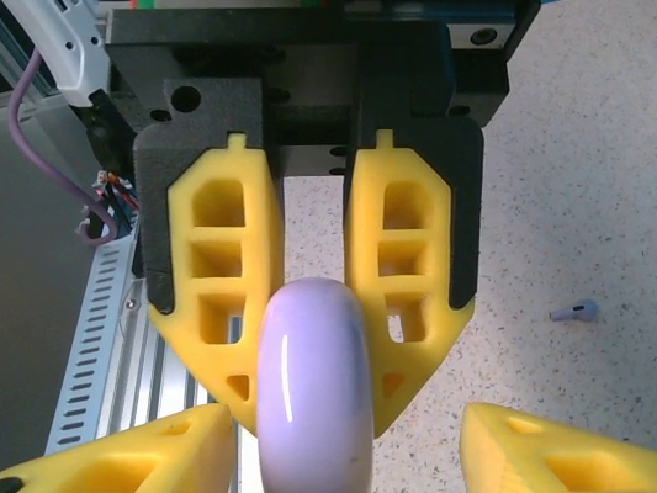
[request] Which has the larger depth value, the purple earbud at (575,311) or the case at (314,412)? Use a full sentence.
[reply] Given the purple earbud at (575,311) and the case at (314,412), the farther one from the lens is the purple earbud.
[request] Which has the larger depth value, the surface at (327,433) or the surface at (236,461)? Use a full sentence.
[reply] Given the surface at (327,433) and the surface at (236,461), the farther one from the lens is the surface at (236,461).
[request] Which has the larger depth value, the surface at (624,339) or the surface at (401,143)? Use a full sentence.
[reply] Given the surface at (624,339) and the surface at (401,143), the farther one from the lens is the surface at (624,339).
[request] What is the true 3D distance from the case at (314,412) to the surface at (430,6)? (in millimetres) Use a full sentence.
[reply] The distance of the case at (314,412) from the surface at (430,6) is about 88 mm.
